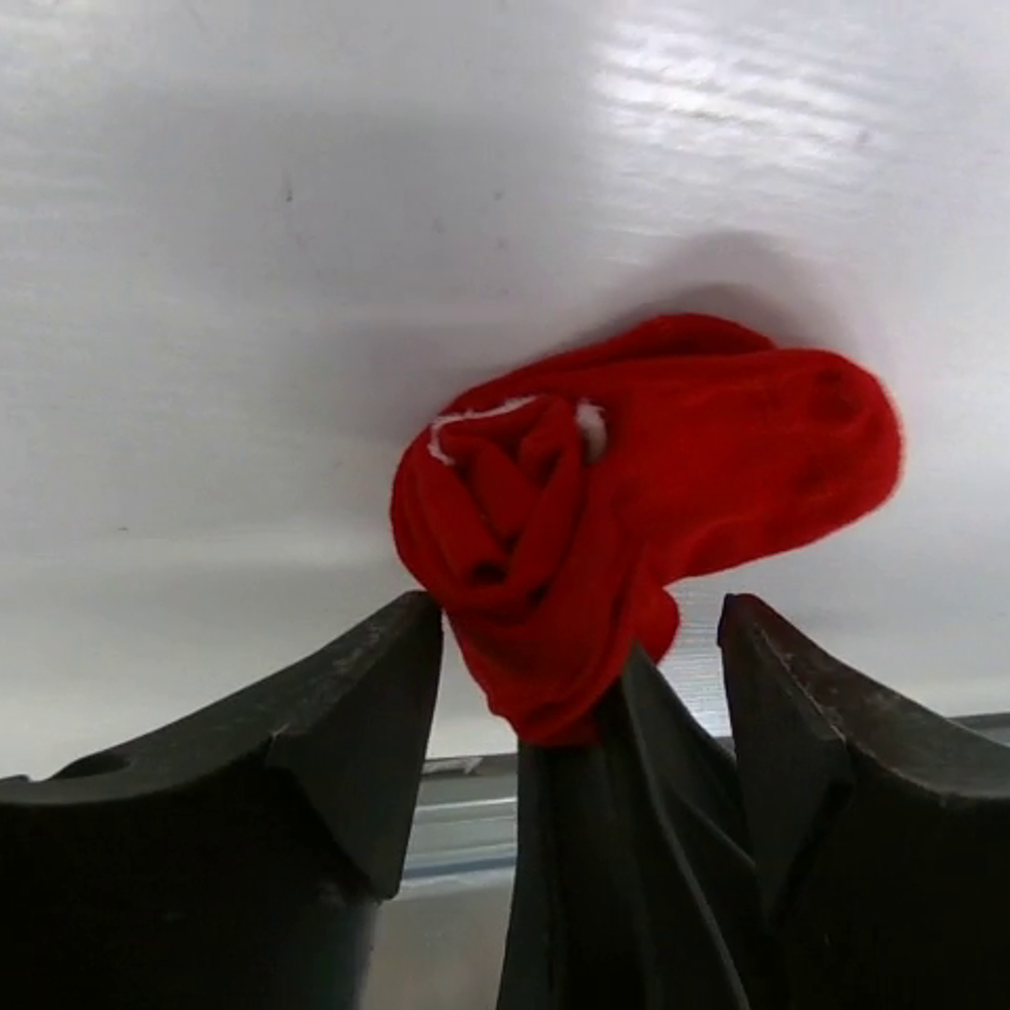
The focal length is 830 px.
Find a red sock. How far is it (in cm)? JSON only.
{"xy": [640, 461], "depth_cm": 15.0}
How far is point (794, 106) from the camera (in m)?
0.124
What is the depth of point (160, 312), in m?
0.128
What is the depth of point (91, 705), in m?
0.205
